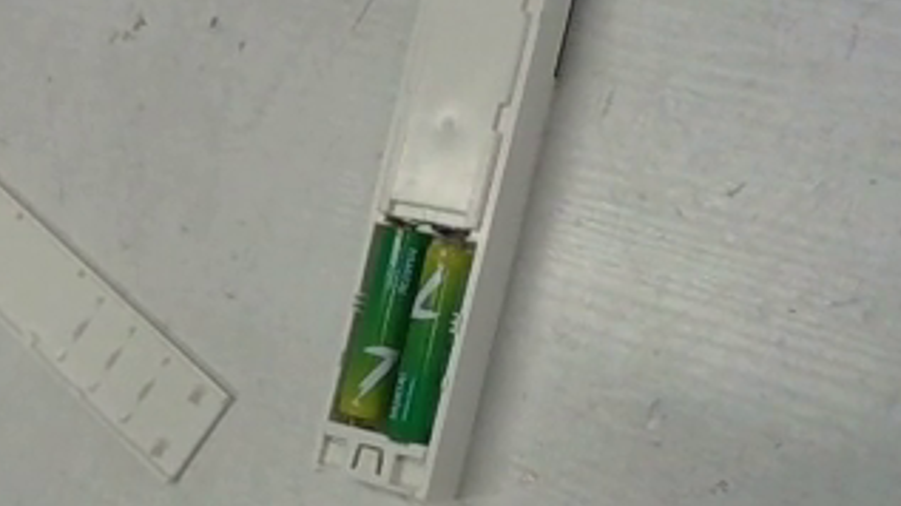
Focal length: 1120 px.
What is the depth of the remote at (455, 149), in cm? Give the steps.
Real size: about 3.2 cm
Edge pixels: (390, 134), (534, 168)
Apparent size = sqrt((534 - 390)^2 + (168 - 134)^2) = 148 px
Distance from the camera = focal length * real size / apparent size = 1120 * 3.2 / 148 = 24.2 cm
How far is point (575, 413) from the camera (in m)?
0.250
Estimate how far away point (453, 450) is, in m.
0.249
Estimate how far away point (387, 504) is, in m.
0.265
